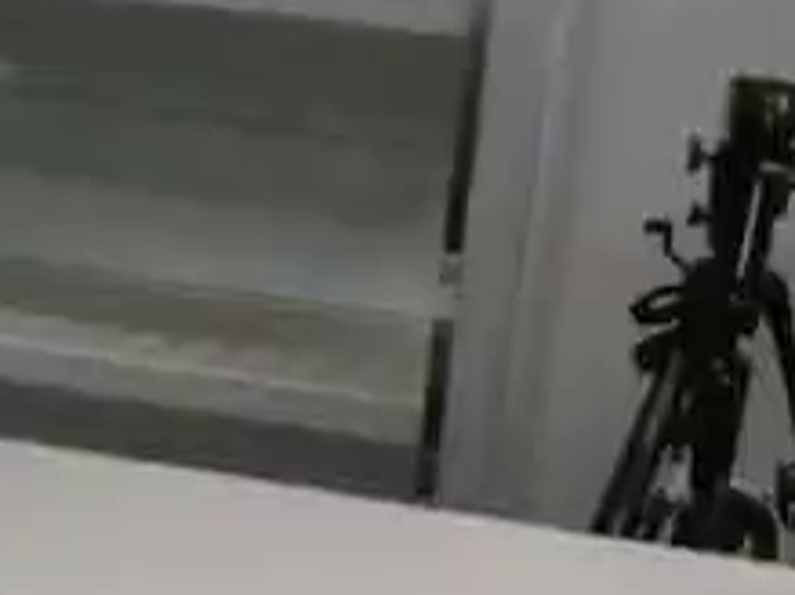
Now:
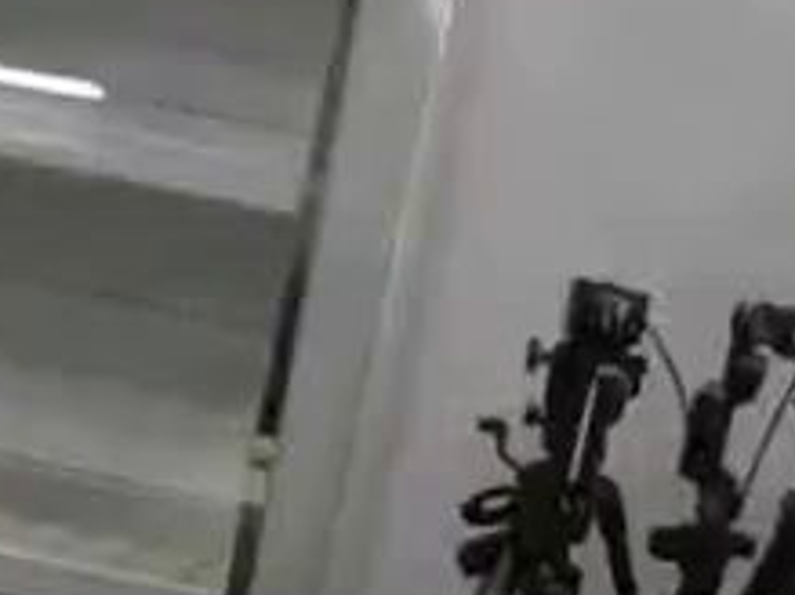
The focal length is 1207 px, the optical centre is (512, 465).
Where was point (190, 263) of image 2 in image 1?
[358, 88]
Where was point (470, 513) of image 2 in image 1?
[640, 313]
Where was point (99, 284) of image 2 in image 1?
[276, 117]
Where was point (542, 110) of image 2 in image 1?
out of view
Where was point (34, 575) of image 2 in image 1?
[253, 394]
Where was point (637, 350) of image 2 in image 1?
out of view
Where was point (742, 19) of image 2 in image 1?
out of view
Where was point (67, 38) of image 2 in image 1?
out of view
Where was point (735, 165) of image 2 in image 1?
out of view
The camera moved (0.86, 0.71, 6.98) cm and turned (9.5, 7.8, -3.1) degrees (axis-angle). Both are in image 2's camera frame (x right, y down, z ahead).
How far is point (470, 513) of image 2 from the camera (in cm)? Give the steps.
Same point in image 1: (640, 313)
Lens distortion: small
Corrected for the turn = (640, 313) rotated by (-9.5, -7.8, 3.1) degrees = (477, 517)
Parallax in x = 477 − 470 = 7 px, too small to triangulate
Depth by eye ≈ 128.8 cm
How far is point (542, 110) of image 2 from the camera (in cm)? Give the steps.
Same point in image 1: out of view, so can't triangulate
Depth by eye ≈ 152.3 cm
